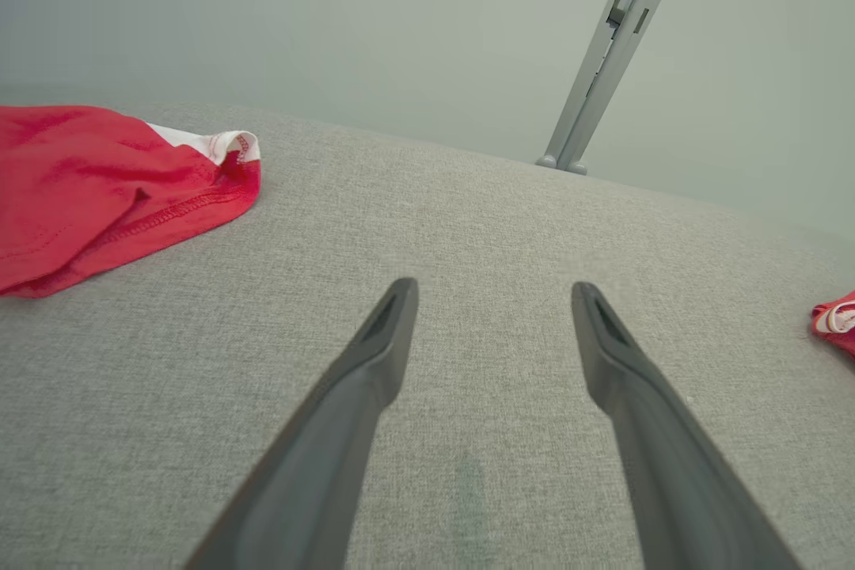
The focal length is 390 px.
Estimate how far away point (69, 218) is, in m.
0.16
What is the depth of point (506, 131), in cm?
64.2
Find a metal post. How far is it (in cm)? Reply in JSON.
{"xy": [593, 86], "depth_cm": 60.8}
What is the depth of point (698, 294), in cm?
27.5
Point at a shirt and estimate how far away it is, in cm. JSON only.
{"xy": [79, 190], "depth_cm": 17.2}
